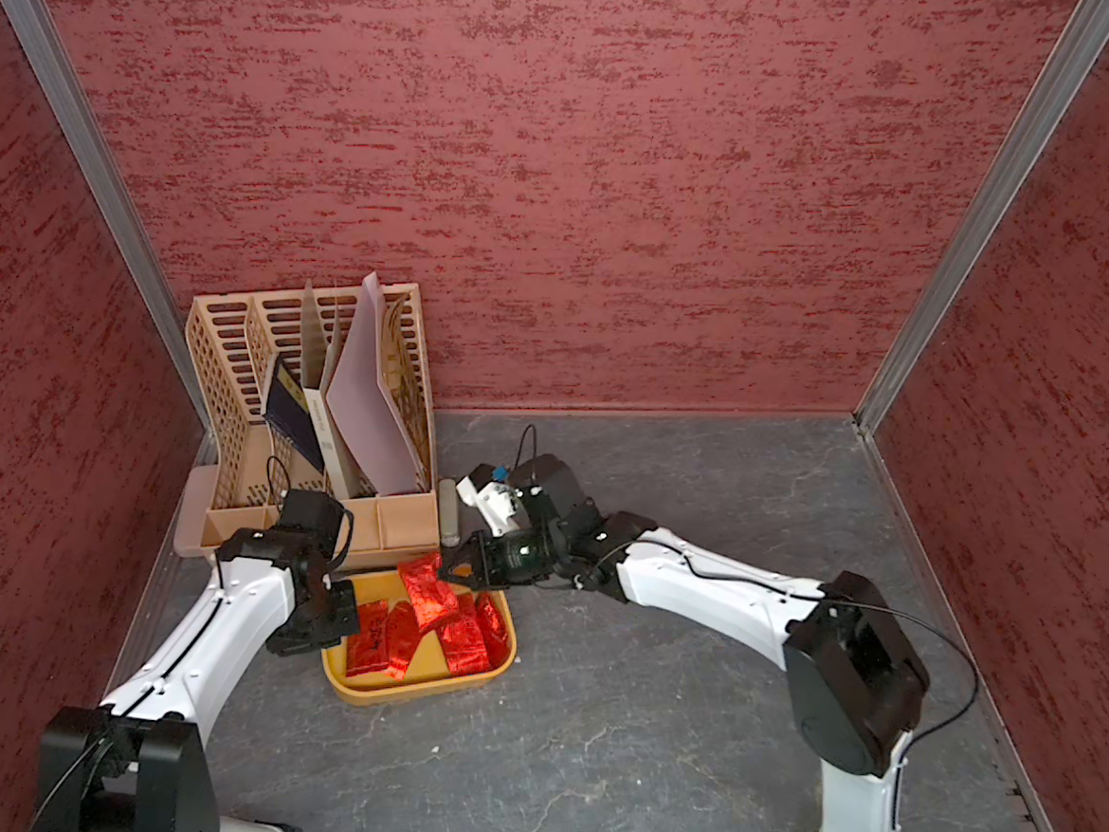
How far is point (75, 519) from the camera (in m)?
0.88
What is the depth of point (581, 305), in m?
1.10
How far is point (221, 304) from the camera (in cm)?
100.3
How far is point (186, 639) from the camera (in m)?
0.51
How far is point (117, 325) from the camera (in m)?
0.98
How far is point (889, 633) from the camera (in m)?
0.53
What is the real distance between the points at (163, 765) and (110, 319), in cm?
76.1
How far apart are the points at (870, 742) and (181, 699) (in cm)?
48.2
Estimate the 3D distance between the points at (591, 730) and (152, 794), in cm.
57.8
